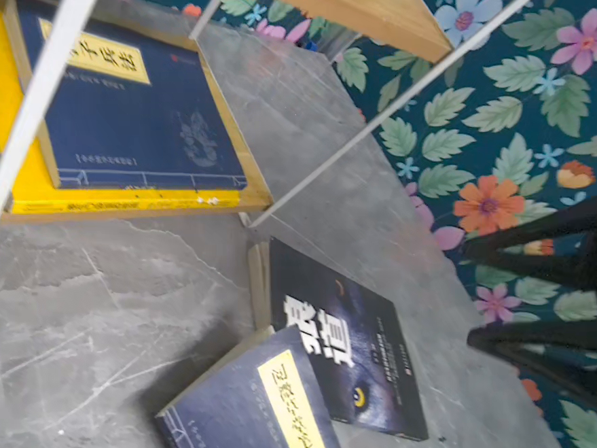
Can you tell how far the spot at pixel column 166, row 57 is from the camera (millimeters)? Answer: 388 mm
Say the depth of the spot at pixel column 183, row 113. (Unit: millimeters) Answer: 378 mm
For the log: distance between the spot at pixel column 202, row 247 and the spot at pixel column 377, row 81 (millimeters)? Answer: 627 mm
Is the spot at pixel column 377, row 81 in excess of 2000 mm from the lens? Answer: no
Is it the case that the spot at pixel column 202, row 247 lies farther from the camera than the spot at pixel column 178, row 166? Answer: yes
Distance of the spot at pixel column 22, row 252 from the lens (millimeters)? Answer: 268 mm
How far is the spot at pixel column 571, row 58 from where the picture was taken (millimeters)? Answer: 829 mm
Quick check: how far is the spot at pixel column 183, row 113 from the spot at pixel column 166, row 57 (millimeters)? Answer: 51 mm
